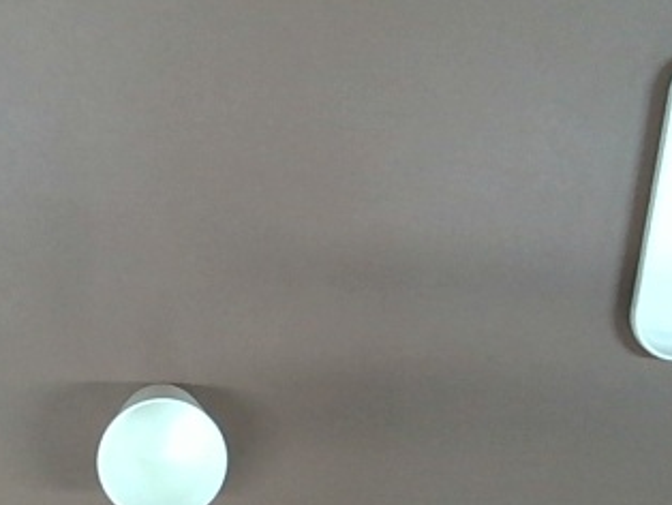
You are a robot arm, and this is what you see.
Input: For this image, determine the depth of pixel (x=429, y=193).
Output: approx. 0.591 m
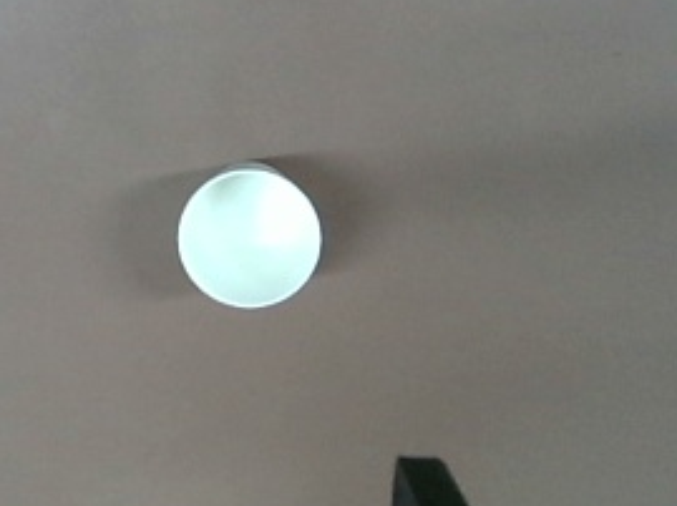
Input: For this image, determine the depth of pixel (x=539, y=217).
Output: approx. 0.628 m
